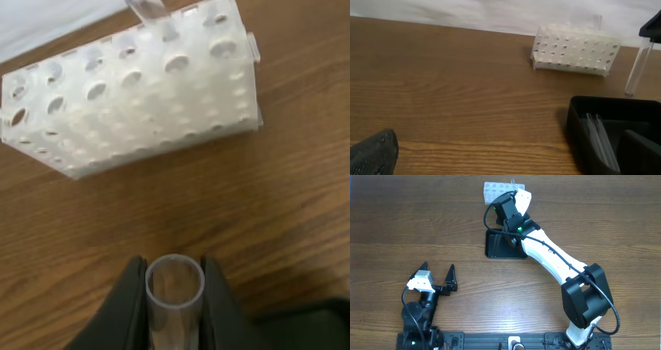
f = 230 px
the tray near (x=636, y=112) distance along gripper axis = 10 inches.
the tray near (x=636, y=112) side-to-side offset = Right: 8 inches.
